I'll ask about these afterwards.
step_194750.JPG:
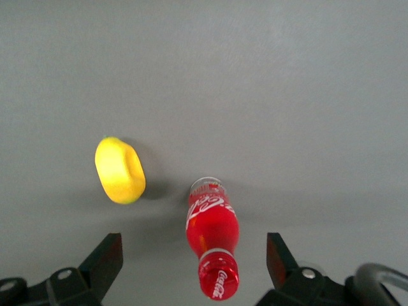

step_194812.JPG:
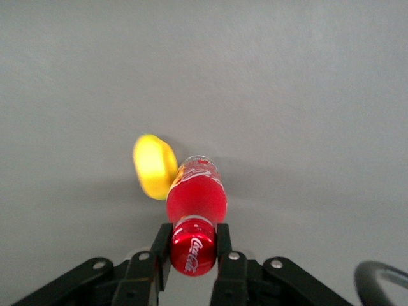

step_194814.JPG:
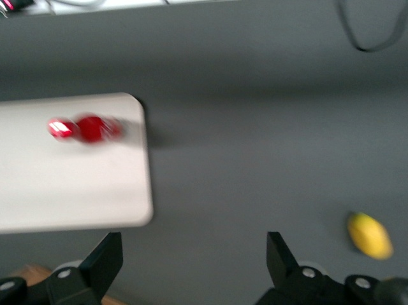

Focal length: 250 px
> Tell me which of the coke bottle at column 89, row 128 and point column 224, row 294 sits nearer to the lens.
coke bottle at column 89, row 128
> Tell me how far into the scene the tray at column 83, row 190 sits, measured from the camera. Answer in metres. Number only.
0.509
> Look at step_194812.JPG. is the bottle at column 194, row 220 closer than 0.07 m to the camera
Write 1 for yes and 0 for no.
0
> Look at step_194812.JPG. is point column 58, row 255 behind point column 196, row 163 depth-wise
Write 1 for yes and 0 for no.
1
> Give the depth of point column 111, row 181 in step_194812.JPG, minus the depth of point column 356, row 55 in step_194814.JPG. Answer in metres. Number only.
-0.137
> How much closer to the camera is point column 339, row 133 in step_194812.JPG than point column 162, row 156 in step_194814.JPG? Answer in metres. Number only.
0.169
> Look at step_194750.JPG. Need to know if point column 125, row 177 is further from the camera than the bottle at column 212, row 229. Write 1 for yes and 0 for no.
1
